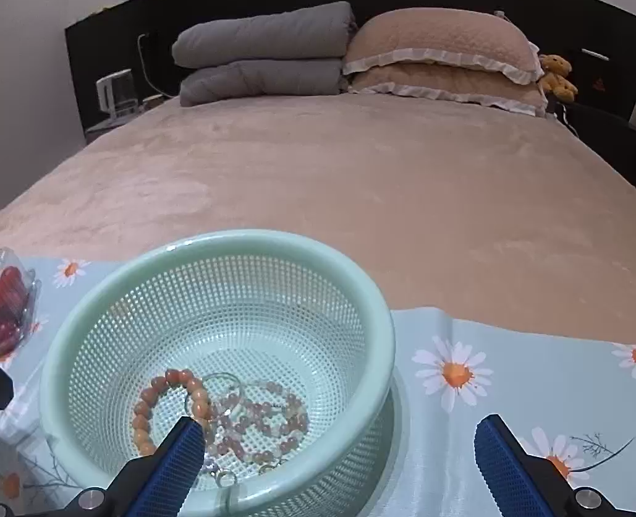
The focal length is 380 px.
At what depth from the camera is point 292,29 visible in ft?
3.697

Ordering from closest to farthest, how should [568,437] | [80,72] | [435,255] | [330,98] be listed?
[568,437]
[435,255]
[330,98]
[80,72]

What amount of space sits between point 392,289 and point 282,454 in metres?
0.178

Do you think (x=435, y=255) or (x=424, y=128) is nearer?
(x=435, y=255)

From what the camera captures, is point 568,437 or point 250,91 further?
point 250,91

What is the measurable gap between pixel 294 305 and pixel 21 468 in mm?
257

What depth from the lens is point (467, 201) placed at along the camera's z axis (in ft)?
1.576

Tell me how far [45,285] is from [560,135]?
118.1 cm

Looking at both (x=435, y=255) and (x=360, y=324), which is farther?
(x=435, y=255)

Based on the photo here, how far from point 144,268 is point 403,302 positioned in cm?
21.2

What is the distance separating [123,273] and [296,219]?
0.232 metres

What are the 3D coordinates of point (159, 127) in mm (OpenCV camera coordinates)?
(-450, -388, 986)

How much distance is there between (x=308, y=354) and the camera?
0.279 m

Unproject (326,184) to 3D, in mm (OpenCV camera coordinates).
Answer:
(11, -105, 533)

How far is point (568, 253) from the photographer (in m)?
0.376

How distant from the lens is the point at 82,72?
1.743 m

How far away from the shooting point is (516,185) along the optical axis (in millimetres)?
531

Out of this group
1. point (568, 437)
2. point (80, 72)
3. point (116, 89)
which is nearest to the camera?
point (568, 437)

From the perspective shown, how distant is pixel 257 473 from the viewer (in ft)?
0.648

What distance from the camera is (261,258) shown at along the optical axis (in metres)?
0.283

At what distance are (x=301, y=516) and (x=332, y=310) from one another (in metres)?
0.136

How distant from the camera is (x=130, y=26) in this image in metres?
1.562

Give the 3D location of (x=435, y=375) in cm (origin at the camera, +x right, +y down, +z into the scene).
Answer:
(8.1, 7.9, 24.4)
